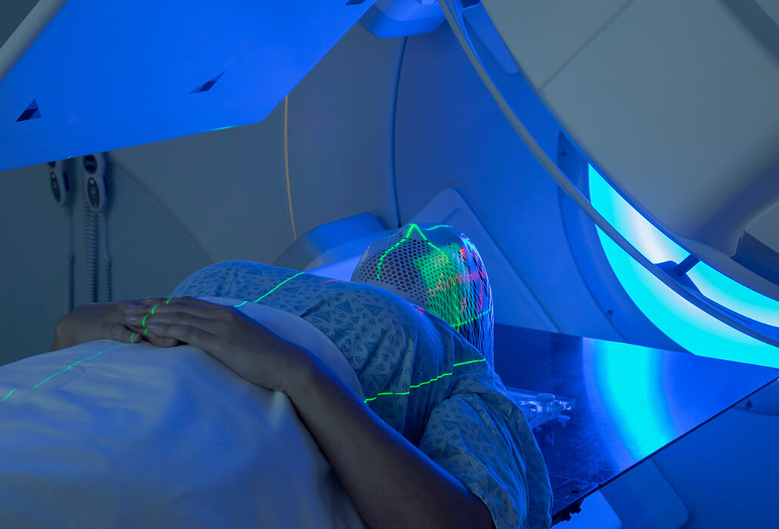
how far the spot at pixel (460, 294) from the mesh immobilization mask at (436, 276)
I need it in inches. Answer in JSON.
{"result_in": 2.1}
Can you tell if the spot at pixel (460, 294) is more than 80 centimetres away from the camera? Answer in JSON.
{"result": true}
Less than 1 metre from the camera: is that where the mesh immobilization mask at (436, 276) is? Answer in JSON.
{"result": false}
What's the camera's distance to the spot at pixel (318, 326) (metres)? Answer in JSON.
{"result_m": 1.563}
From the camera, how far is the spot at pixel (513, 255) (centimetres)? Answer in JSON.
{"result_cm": 238.2}
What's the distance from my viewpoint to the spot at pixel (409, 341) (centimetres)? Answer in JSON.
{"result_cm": 155.3}
